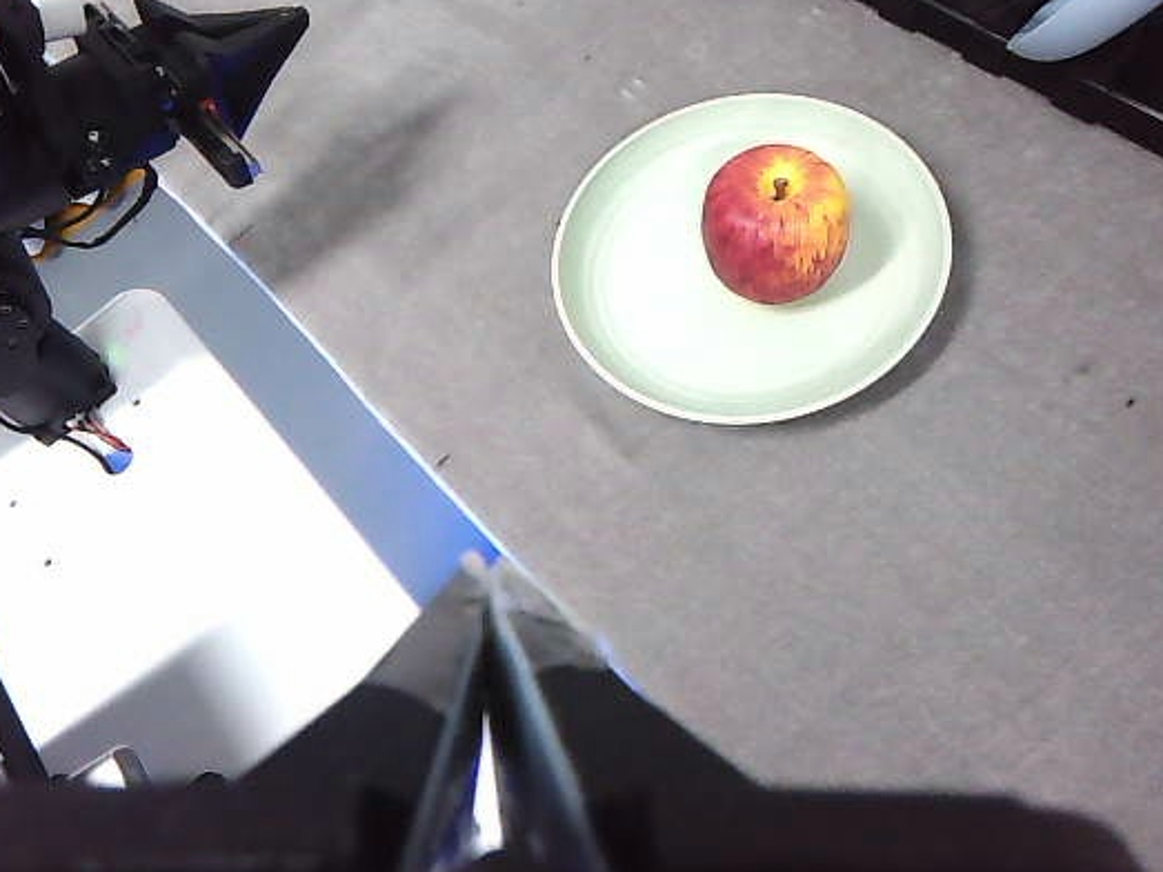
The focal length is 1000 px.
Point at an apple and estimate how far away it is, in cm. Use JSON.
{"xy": [777, 225], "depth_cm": 46.8}
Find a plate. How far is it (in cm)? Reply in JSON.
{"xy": [650, 323], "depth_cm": 54.0}
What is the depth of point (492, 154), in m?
0.621
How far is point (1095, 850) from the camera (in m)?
0.055
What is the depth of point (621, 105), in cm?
61.2
